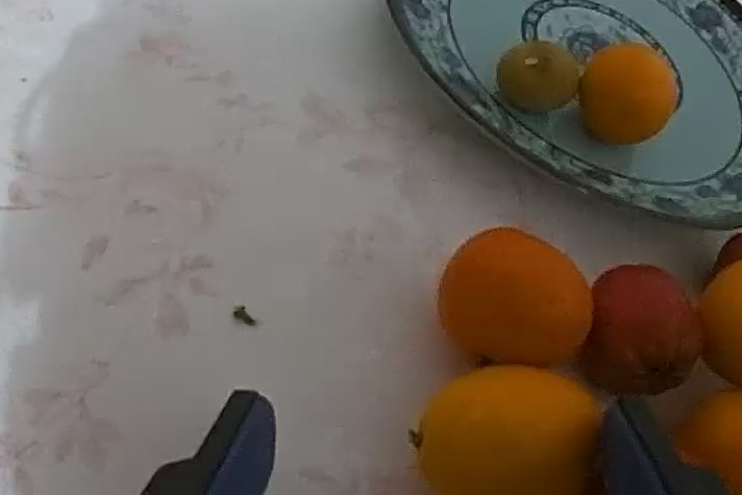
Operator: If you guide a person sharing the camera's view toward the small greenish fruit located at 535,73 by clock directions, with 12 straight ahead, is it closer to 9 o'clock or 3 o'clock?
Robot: 3 o'clock
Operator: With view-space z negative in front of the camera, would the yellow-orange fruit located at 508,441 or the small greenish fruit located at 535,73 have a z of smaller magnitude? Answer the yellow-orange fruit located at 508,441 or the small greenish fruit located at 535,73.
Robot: the yellow-orange fruit
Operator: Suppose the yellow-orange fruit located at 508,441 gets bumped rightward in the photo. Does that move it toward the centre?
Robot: no
